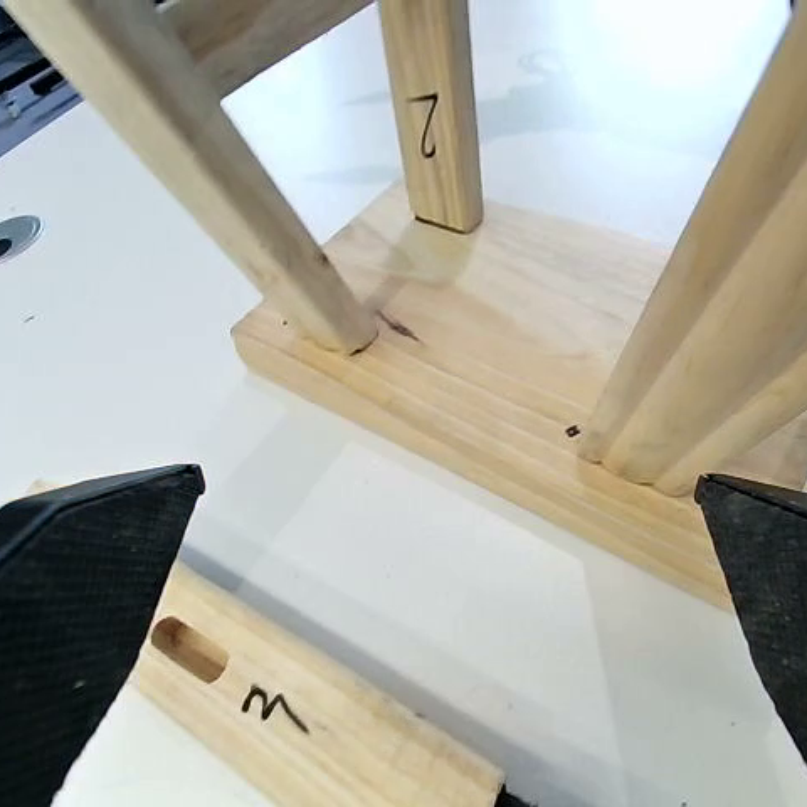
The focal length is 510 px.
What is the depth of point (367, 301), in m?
0.238
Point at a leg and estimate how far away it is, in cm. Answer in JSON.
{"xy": [426, 32], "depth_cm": 20.4}
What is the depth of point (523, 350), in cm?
21.3
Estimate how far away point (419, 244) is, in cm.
26.0
